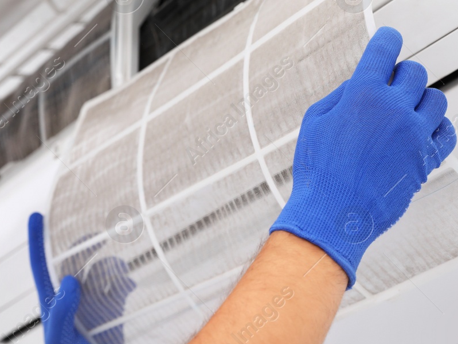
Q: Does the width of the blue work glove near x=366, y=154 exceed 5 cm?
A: Yes
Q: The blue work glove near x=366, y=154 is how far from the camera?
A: Estimated at 56.2 cm.
